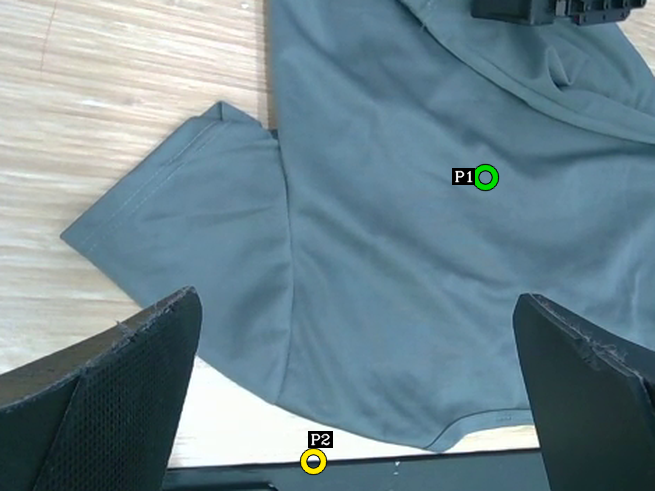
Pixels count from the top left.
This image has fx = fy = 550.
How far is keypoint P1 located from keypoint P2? 0.24 m
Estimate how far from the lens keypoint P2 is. 0.37 m
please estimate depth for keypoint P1 0.41 m
